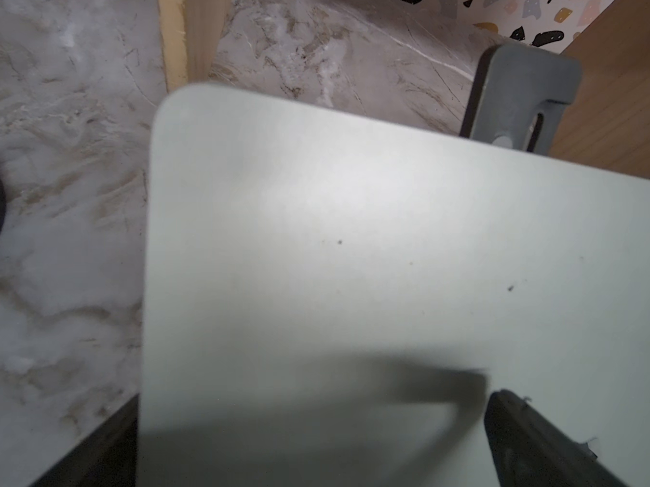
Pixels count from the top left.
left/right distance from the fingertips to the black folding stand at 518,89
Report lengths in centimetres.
My estimate is 5.2cm right.
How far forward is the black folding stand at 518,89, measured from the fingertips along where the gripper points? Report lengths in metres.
Looks like 0.033m.
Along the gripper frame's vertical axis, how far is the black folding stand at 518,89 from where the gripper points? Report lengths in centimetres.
You'd move 7.9cm up.
